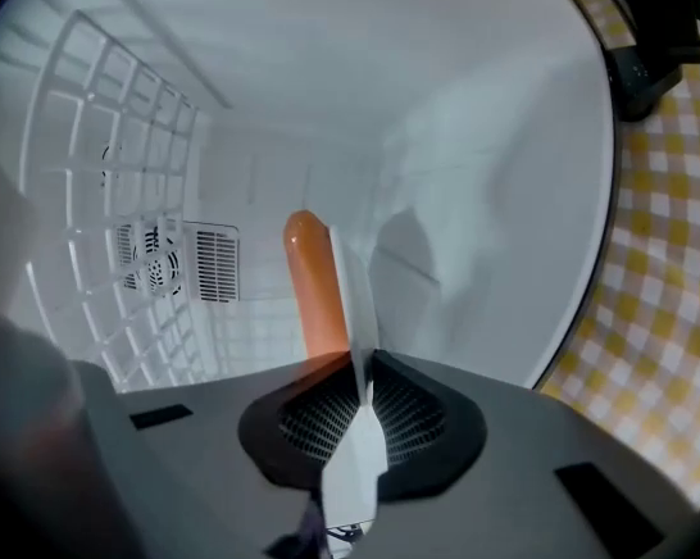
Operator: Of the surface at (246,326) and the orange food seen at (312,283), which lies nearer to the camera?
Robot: The orange food seen at (312,283) is closest.
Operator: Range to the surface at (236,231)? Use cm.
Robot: About 18.6 cm from the camera.
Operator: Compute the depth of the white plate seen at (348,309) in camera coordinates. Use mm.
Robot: It's about 99 mm away.
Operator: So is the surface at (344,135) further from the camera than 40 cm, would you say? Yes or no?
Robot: no
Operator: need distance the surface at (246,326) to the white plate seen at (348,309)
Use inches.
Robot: About 7.3 in, straight-line.
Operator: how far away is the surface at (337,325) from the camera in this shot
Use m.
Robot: The surface at (337,325) sits about 0.112 m away.
